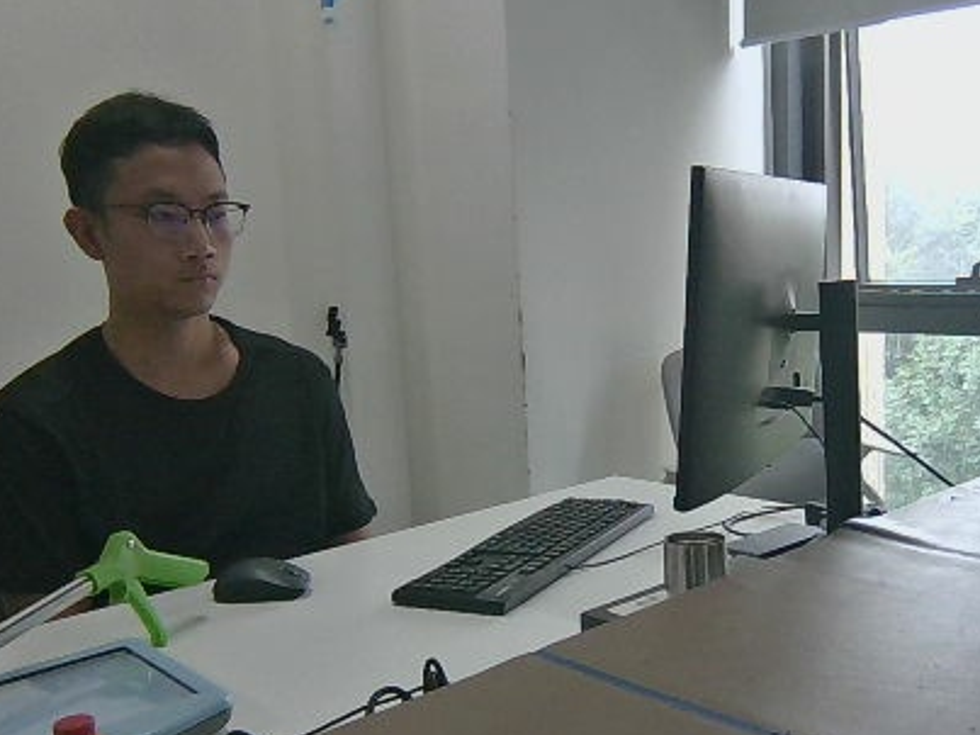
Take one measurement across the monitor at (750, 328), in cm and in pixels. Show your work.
Physical size ≈ 32.2 cm
Edge pixels: (748, 479), (754, 172)
Size in the image = √((754 − 748)² + (479 − 172)²) = 307 px
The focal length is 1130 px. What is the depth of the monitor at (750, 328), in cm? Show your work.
Distance from the camera = focal length × physical size ÷ size in the image = 1130 × 32.2 ÷ 307 = 118.5 cm
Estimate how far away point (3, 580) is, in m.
1.337
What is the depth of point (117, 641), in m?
1.071
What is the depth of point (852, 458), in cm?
122.6
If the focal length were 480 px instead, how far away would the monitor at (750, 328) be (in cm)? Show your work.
Distance from the camera = focal length × physical size ÷ size in the image = 480 × 32.2 ÷ 307 = 50.3 cm
